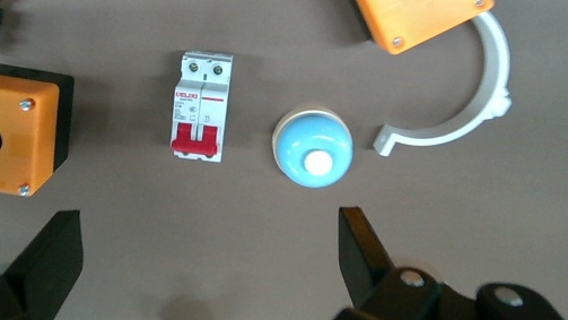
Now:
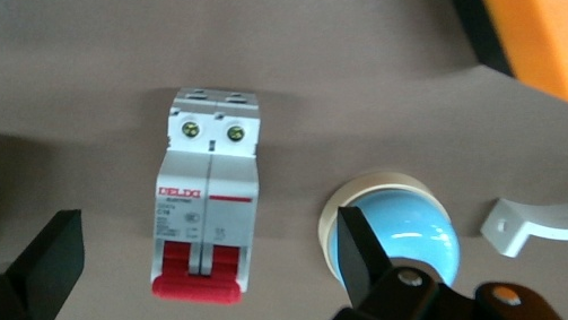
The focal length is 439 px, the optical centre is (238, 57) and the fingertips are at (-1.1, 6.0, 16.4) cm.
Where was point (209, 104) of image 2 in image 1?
[204, 55]
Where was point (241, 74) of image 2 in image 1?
[224, 43]
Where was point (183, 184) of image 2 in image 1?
[188, 91]
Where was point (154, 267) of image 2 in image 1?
[172, 135]
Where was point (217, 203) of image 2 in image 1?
[206, 102]
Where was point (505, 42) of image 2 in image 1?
[366, 22]
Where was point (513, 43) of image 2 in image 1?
[367, 22]
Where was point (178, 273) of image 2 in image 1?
[185, 139]
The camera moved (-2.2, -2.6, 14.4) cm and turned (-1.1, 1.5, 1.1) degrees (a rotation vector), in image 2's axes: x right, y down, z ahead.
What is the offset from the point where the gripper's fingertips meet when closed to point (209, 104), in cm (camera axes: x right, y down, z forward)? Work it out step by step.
In image 1: (204, 55)
Lens distortion: small
With the camera's turn undone = (204, 55) rotated by (1.1, -1.5, -1.1) degrees = (192, 47)
Disparity in y = 47 - 104 = -57 px
Pixels from centre = 47 - 57 = -10 px
Depth = (focal length * move down - pixels from centre * move ahead) / disparity = (439 * (-2.6) - (-10) * 14.4) / (-57) = (-1141.4 - (-144)) / (-57) = -997.4 / (-57) = 17.5 cm
Right of the camera = (x - centre x) * depth / focal length = (209 - 238) * 17.5 / 439 = -1.2 cm
Down from the camera = (y - centre y) * depth / focal length = (104 - 57) * 17.5 / 439 = 1.9 cm
Offset = (right, down, depth) - fingertips = (-1.2, 1.9, 17.5) - (-1.1, 6.0, 16.4) = (-0.1, -4.1, 1.1) cm
If I closed now, would that point be between the fingertips? no
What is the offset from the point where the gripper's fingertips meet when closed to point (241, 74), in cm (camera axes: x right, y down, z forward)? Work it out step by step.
In image 1: (224, 43)
Lens distortion: small
With the camera's turn undone = (224, 43) rotated by (1.1, -1.5, -1.1) degrees = (212, 35)
Disparity in y = 35 - 74 = -39 px
Pixels from centre = 35 - 57 = -22 px
Depth = (focal length * move down - pixels from centre * move ahead) / disparity = (439 * (-2.6) - (-22) * 14.4) / (-39) = (-1141.4 - (-316.8)) / (-39) = -824.6 / (-39) = 21.1 cm
Right of the camera = (x - centre x) * depth / focal length = (241 - 238) * 21.1 / 439 = 0.1 cm
Down from the camera = (y - centre y) * depth / focal length = (74 - 57) * 21.1 / 439 = 0.8 cm
Offset = (right, down, depth) - fingertips = (0.1, 0.8, 21.1) - (-1.1, 6.0, 16.4) = (1.2, -5.2, 4.7) cm
If I closed now, would that point be between the fingertips? no
